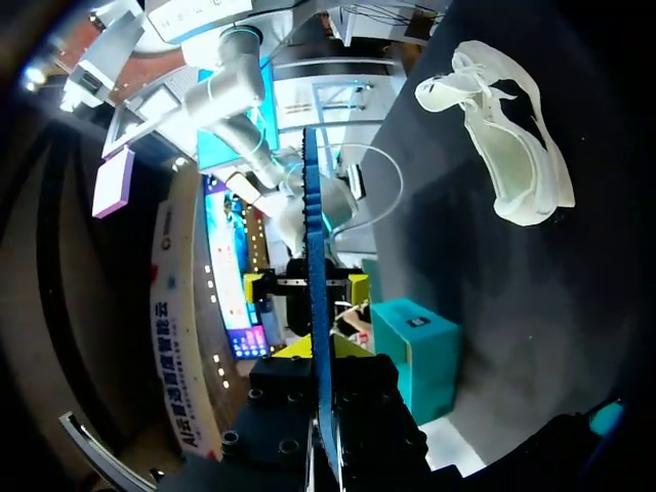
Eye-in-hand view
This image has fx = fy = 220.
Depth-wise, point column 413, row 357 or point column 170, row 357: which comes first? point column 413, row 357
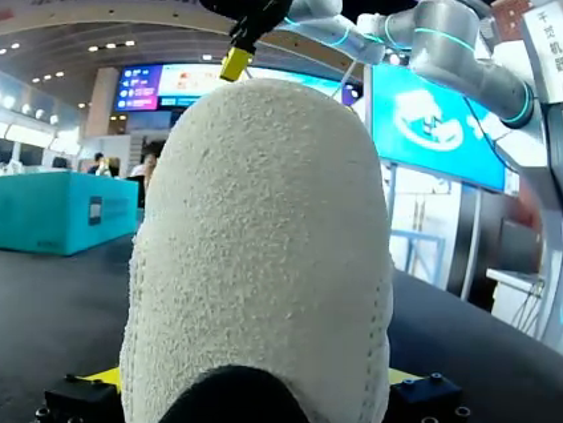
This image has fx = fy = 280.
Depth-wise, point column 130, row 194 or point column 156, row 226: which comes first? point column 156, row 226
